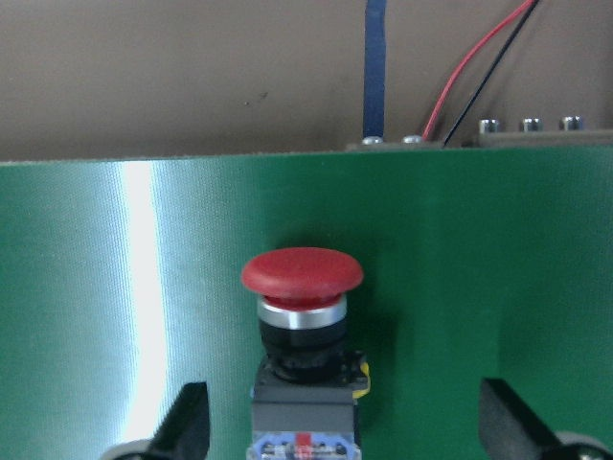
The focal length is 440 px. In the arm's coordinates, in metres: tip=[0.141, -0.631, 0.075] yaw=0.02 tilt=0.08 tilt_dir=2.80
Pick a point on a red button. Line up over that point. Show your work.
Red button: pixel (292, 275)
Where the gripper would land: (341, 391)
Gap right in the image ~ -0.015 m
Gap up in the image ~ 0.045 m
Image right, in the arm's axes = (cos(yaw), sin(yaw)) = (cos(0.02), sin(0.02)) = (1.000, 0.020)
Image up, in the arm's axes = (-sin(yaw), cos(yaw)) = (-0.020, 1.000)
Move = gap right * image right + gap up * image up = -0.015 * (1.000, 0.020) + 0.045 * (-0.020, 1.000) = (-0.016, 0.045) m
Target = tip + move = (0.141, -0.631) + (-0.016, 0.045) = (0.125, -0.586) m
Distance to move = sqrt((-0.016)**2 + 0.045**2) = 0.048 m
Lined up before moving (within 0.02 m)? 0.048 >= 0.02, so no
